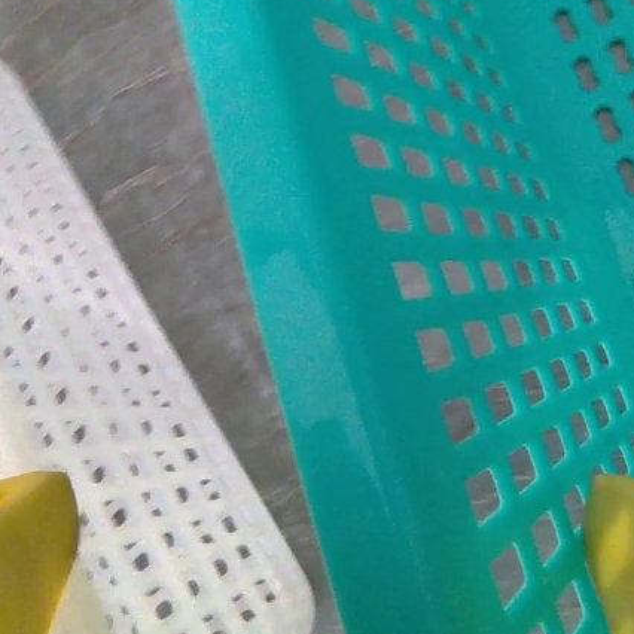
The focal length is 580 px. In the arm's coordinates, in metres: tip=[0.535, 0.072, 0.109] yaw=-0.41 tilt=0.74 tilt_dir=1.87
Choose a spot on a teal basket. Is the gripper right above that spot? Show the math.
Teal basket: at (508, 149)
Going straight down, the gripper lands at: (478, 427)
Gap right in the picture ≈ 0.016 m
Gap up in the picture ≈ 0.072 m
Picture right, in the arm's axes = (cos(yaw), sin(yaw)) = (cos(-0.41), sin(-0.41)) = (0.917, -0.399)
Picture up, in the arm's axes = (-sin(yaw), cos(yaw)) = (0.399, 0.917)
Move = gap right × picture right + gap up × picture up = 0.016 × (0.917, -0.399) + 0.072 × (0.399, 0.917) = (0.043, 0.060) m
Target = tip + move = (0.535, 0.072) + (0.043, 0.060) = (0.578, 0.132) m
Distance to move = √(0.043² + 0.060²) = 0.074 m
Lined up (within 0.02 m)? 0.074 ≥ 0.02, so no
